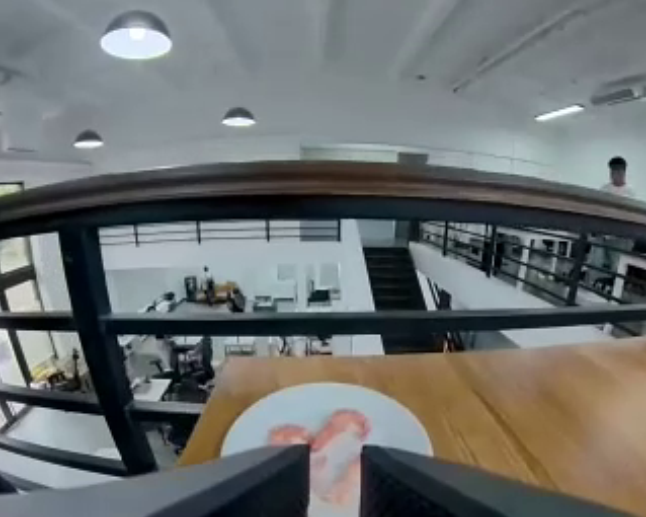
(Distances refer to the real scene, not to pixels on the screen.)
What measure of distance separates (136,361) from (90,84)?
15.817ft

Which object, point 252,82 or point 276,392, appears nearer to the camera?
point 276,392

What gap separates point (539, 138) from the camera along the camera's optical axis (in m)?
5.122

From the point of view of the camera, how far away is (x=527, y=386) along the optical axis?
0.899ft

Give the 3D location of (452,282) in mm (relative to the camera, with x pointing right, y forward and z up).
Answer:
(1881, 4211, -327)

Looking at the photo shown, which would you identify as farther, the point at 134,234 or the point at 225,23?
the point at 134,234

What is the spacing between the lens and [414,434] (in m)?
0.207

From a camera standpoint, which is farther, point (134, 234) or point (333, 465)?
point (134, 234)

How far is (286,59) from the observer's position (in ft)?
16.425

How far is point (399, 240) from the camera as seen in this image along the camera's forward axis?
20.660ft

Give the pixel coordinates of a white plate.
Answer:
(389, 418)

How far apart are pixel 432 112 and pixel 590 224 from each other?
581.9cm

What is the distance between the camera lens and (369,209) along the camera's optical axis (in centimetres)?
42.1

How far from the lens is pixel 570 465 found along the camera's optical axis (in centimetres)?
16.4

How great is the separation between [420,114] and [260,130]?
2.937m

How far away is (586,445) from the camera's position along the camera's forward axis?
0.180 metres

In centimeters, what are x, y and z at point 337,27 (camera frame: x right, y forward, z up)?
(18.6, 413.9, 350.9)

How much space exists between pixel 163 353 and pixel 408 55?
6.522m
